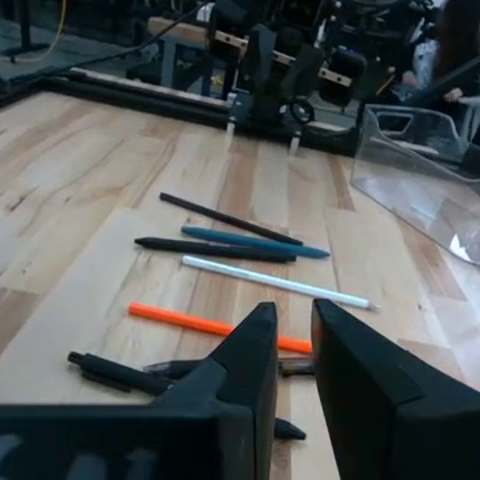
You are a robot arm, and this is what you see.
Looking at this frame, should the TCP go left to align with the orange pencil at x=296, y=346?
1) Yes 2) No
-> 2) No
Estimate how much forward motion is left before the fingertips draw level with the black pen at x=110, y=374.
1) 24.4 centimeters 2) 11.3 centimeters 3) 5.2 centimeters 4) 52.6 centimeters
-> 2) 11.3 centimeters
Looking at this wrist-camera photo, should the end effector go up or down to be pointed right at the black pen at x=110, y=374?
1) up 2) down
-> 2) down
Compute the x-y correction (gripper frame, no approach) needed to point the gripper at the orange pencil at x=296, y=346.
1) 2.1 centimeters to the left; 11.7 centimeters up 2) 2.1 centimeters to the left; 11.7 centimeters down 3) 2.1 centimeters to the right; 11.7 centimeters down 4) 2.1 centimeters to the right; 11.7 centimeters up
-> 3) 2.1 centimeters to the right; 11.7 centimeters down
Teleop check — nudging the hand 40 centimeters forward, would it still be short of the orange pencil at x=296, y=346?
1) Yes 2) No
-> 2) No
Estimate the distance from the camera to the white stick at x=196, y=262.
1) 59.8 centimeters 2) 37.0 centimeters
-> 2) 37.0 centimeters
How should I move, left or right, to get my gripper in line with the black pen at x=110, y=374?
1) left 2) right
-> 1) left
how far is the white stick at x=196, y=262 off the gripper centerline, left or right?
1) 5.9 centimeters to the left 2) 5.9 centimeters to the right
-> 1) 5.9 centimeters to the left
